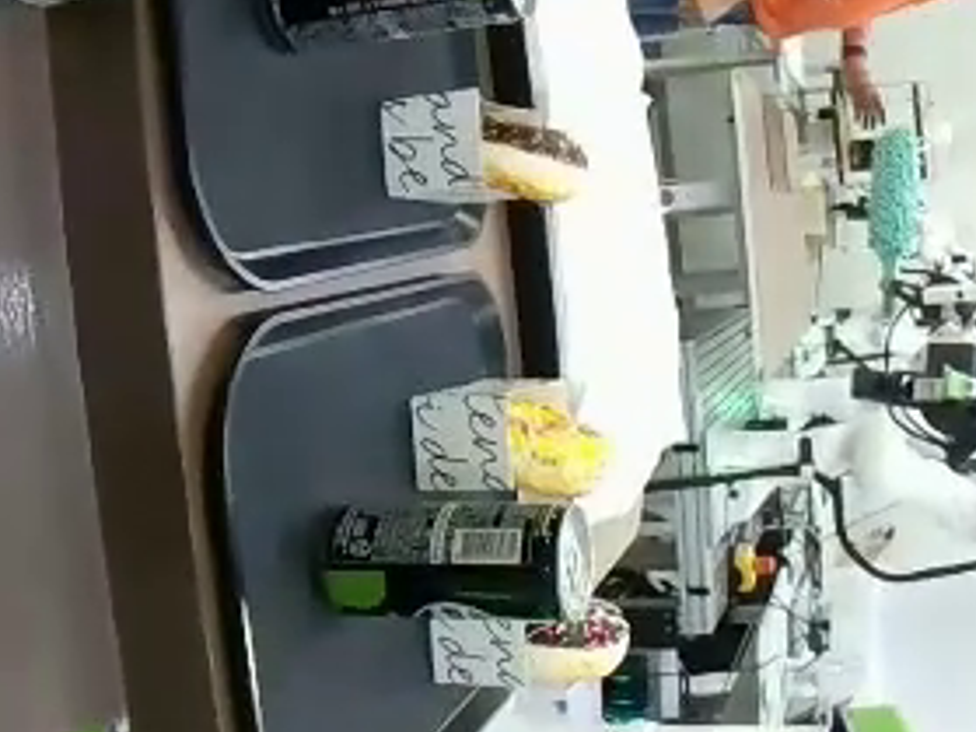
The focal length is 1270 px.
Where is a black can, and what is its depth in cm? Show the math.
Location: (491, 555)
Edge pixels: (456, 502), (456, 604)
Apparent size = 604 − 502 = 102 px
Actual size ≈ 4.4 cm
Depth = focal length × actual size ÷ apparent size = 1270 × 4.4 ÷ 102 = 54.8 cm
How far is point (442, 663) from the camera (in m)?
0.683
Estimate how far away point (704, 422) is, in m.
2.612
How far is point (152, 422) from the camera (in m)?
0.416
